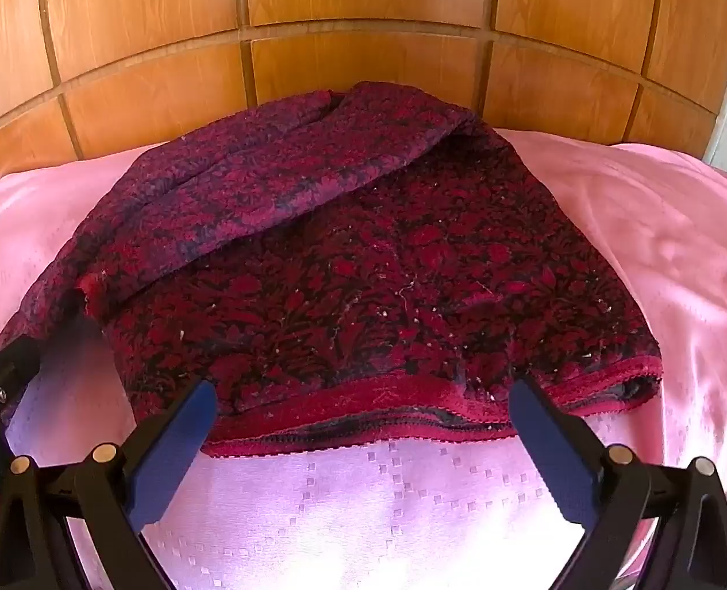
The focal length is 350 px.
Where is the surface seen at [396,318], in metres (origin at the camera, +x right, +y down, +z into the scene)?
(0.013, 0.010, 0.140)

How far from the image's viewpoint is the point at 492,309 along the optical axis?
7.66 inches

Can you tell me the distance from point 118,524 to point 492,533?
0.521 ft

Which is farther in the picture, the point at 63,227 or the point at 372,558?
the point at 63,227

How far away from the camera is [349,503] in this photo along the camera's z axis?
0.147m

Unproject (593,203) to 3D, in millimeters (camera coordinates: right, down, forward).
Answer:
(262, -102, 331)

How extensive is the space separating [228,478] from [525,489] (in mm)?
151

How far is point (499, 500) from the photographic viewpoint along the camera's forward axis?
0.474 ft

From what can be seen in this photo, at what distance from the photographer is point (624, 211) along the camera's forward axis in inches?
12.82

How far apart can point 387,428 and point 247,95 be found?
549mm

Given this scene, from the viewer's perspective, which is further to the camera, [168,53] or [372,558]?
[168,53]

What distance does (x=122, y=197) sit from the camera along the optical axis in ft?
0.733

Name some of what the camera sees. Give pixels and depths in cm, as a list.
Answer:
- hem (390, 408): 12.1 cm

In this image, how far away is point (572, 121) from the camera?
536mm

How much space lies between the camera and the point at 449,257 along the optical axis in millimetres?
225

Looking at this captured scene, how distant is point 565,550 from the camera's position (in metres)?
0.123

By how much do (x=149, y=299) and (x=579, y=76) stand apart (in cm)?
71.7

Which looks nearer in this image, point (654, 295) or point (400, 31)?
point (654, 295)
